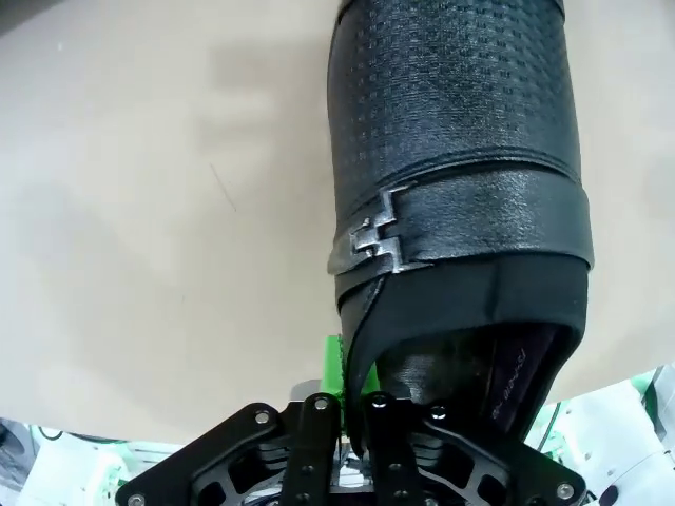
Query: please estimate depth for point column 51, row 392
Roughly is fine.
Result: approx. 23 centimetres
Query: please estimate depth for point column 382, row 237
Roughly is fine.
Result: approx. 10 centimetres
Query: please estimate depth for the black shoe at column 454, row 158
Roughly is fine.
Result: approx. 9 centimetres
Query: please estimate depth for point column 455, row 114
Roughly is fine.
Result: approx. 9 centimetres
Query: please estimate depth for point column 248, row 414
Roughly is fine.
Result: approx. 10 centimetres
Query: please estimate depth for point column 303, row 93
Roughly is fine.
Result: approx. 15 centimetres
